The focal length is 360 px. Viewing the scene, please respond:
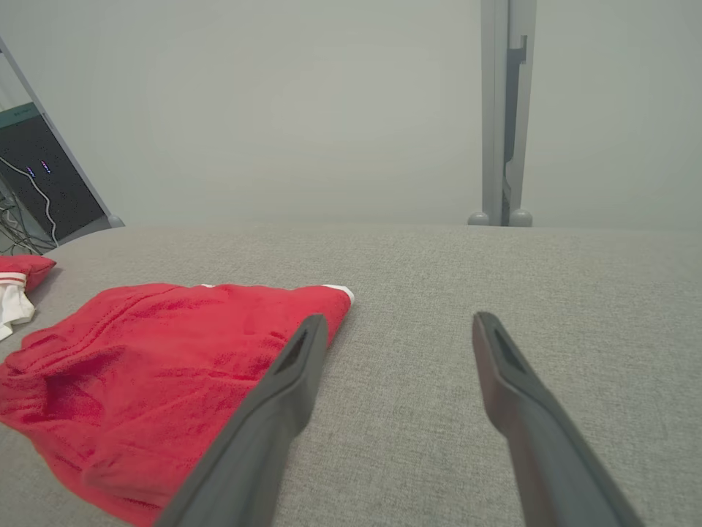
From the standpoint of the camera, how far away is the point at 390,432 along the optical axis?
0.184m

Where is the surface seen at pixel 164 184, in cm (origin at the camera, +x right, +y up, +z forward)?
(-43.3, 18.2, 91.1)

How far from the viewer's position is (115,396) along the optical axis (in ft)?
0.576

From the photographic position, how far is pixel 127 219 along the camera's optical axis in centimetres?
104.0

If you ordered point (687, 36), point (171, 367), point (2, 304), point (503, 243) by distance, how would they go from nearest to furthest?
point (171, 367) < point (503, 243) < point (2, 304) < point (687, 36)

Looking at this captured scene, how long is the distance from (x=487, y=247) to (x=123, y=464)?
0.991 feet

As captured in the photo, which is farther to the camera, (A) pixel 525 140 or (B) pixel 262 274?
(A) pixel 525 140

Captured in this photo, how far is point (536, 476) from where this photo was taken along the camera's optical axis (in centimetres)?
5.8

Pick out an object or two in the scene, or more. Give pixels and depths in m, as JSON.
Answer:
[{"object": "dark rack", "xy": [53, 176], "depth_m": 1.645}]

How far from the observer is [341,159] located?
694mm

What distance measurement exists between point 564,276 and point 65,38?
98.8 cm

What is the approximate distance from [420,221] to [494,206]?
0.141 meters

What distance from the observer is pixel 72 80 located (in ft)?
2.719

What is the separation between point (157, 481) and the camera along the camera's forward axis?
156 mm

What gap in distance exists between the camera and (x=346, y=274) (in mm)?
324

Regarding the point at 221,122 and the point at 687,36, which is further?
the point at 221,122

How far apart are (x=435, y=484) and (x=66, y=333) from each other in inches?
8.60

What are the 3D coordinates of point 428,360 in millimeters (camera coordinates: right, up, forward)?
(48, -61, 218)
